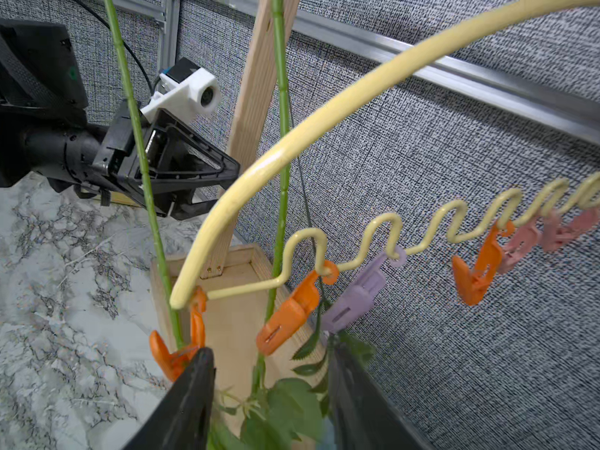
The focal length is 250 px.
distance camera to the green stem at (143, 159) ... 176 millimeters
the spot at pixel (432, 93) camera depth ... 374 millimeters
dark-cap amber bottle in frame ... No
